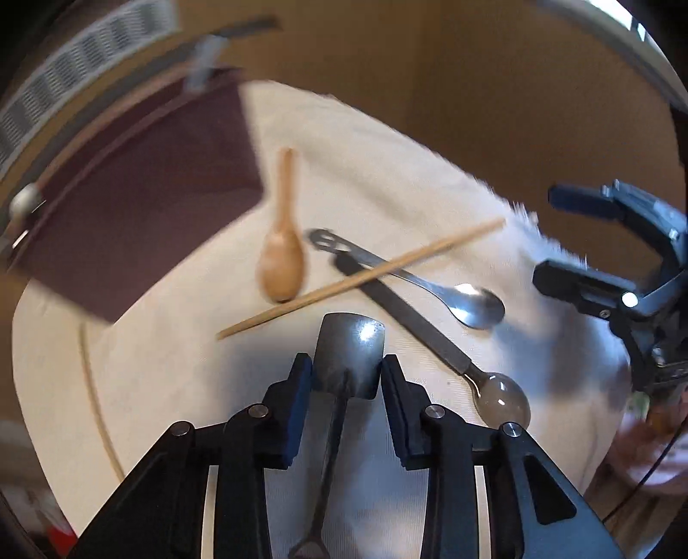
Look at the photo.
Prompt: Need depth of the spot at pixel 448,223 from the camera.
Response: Somewhere near 17.5cm.

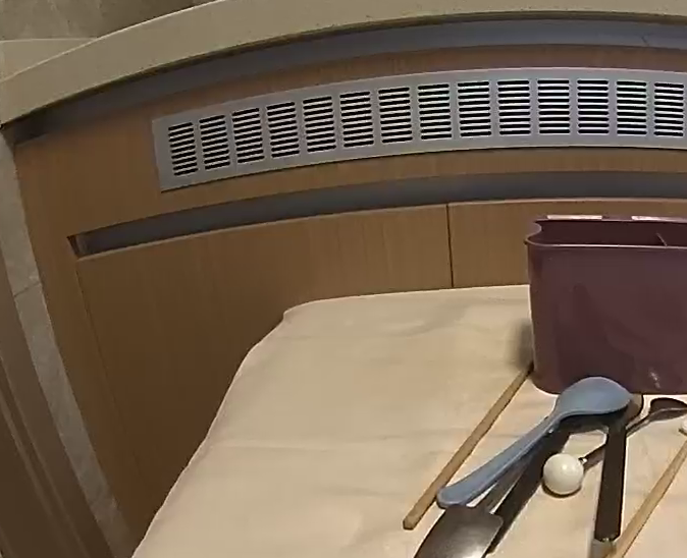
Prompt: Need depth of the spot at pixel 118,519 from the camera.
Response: Somewhere near 81.2cm.

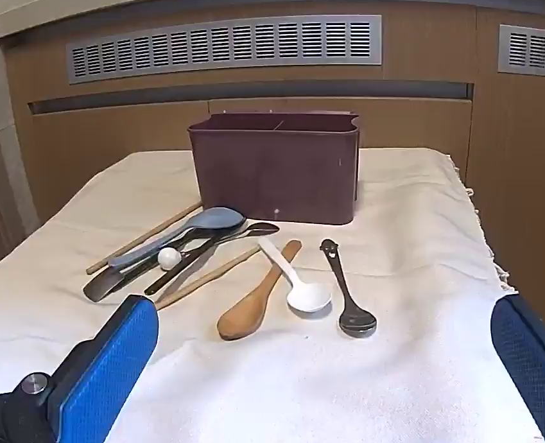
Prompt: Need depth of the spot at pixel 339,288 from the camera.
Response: Somewhere near 32.6cm.

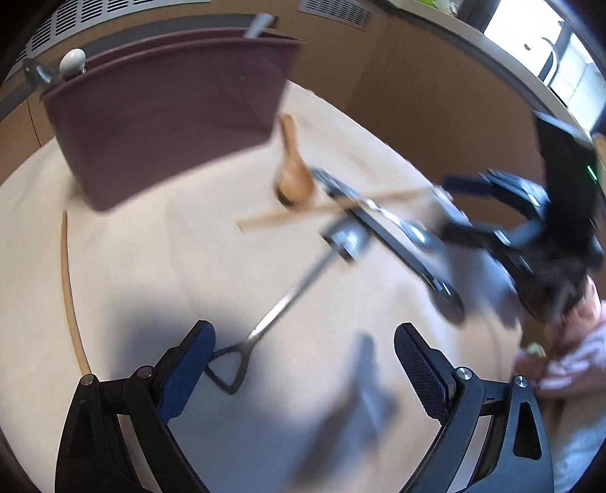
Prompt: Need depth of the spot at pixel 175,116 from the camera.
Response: Somewhere near 10.9cm.

